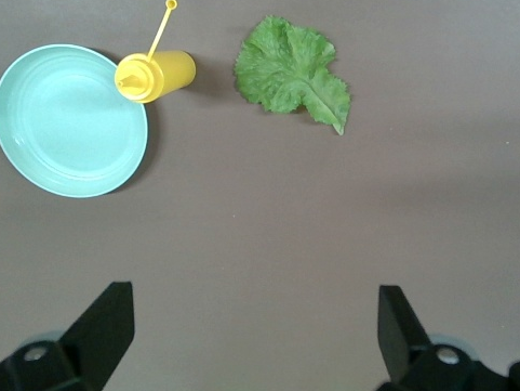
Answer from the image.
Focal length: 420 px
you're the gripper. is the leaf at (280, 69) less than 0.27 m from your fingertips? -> No.
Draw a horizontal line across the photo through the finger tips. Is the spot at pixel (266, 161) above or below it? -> Above.
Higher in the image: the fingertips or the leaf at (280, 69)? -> The leaf at (280, 69).
